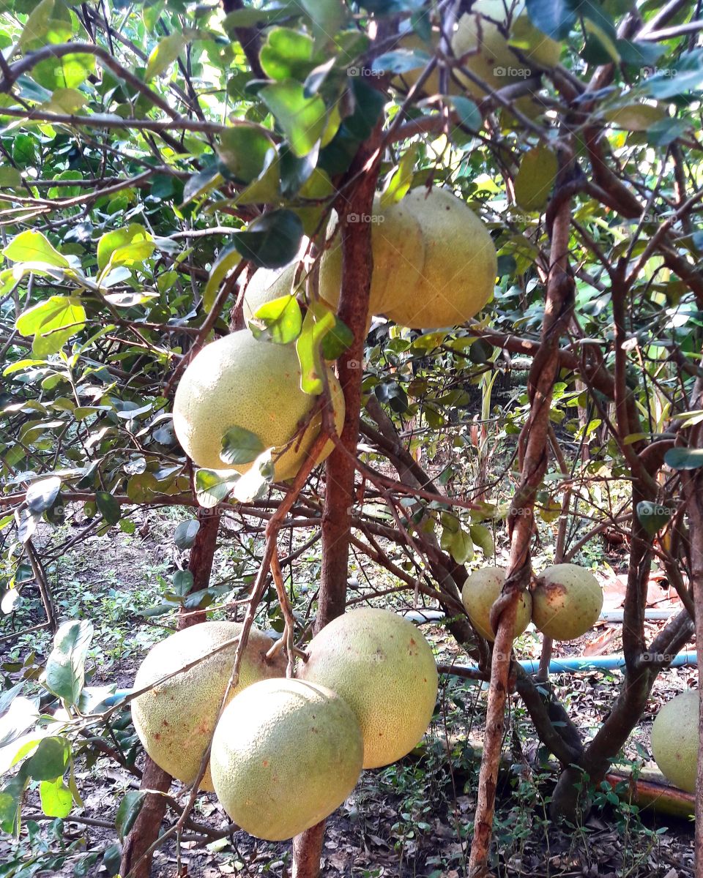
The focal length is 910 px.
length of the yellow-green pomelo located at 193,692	17 centimetres.
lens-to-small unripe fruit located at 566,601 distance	152 centimetres.
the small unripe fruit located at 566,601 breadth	13 centimetres.
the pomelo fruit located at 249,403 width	16 centimetres.
